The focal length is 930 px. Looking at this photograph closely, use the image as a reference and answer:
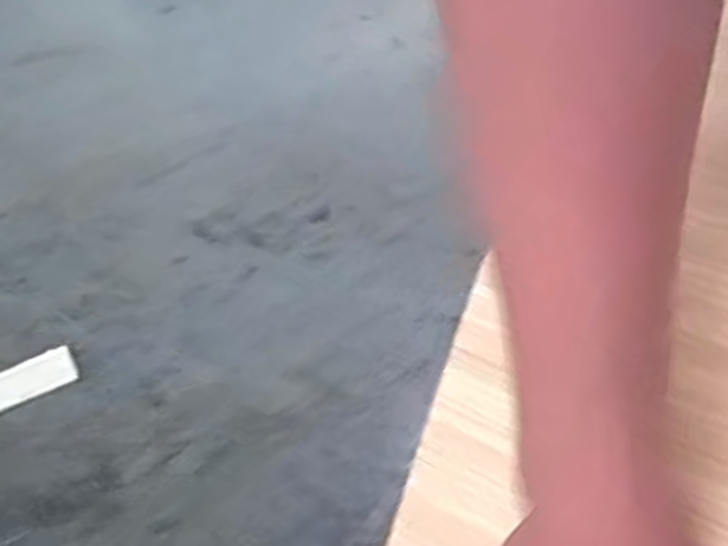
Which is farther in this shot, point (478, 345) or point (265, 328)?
point (265, 328)

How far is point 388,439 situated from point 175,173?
0.588m

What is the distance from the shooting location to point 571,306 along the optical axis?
26.1 cm

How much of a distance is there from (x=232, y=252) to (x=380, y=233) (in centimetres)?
16.2

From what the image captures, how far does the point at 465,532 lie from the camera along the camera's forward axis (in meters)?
0.386

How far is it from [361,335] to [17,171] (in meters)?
0.691

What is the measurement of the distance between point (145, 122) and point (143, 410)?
599 millimetres

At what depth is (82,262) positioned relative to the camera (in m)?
1.119

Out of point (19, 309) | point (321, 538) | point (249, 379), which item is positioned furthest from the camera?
point (19, 309)

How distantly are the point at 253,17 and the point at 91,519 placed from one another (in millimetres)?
1137

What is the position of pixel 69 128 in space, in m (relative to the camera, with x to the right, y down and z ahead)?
(-0.429, -0.212, 1.436)

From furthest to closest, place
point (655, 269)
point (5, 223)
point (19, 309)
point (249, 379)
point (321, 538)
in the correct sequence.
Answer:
point (5, 223) → point (19, 309) → point (249, 379) → point (321, 538) → point (655, 269)

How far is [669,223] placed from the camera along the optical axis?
0.259m

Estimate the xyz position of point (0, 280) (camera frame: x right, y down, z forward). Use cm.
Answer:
(-40.9, 0.8, 111.9)

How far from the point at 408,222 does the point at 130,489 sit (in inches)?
16.58

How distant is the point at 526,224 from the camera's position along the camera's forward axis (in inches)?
10.17

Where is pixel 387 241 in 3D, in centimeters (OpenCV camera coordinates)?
(2.7, -3.5, 102.6)

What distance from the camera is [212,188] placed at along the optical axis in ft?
3.923

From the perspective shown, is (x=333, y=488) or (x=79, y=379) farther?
(x=79, y=379)

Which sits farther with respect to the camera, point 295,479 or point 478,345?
point 295,479

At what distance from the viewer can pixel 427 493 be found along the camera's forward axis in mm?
393

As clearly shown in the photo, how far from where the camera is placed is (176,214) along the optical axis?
1.154 metres

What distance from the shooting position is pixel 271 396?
2.764 ft
